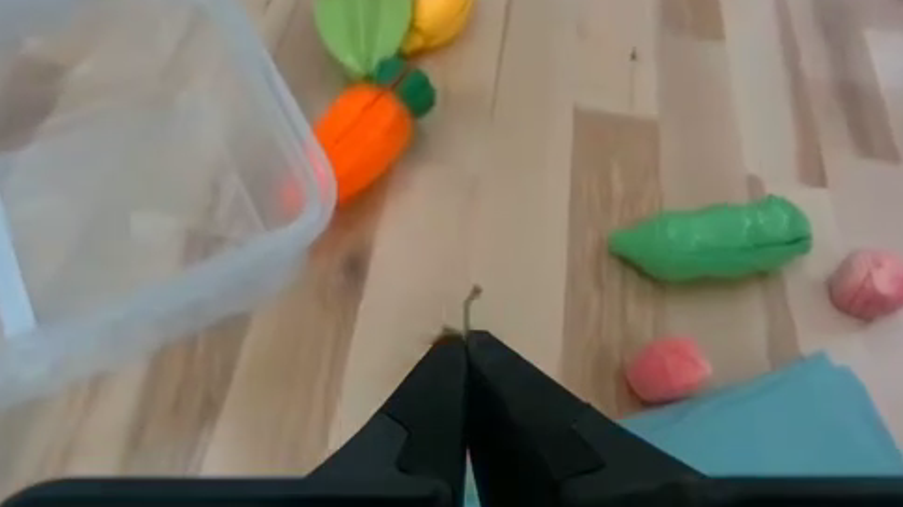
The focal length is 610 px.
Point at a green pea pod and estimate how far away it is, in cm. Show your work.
Position in the image: (728, 239)
Endpoints: (619, 257), (808, 228)
Size in pixels = √((808 − 619)² + (257 − 228)²) = 191 px
Physical size ≈ 8.2 cm
Distance = focal length × physical size / size in pixels = 610 × 8.2 / 191 = 26.2 cm
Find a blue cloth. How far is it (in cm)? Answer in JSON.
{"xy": [791, 424], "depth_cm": 22.6}
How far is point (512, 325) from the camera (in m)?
0.259
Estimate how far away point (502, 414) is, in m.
0.077
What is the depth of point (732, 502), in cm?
3.4
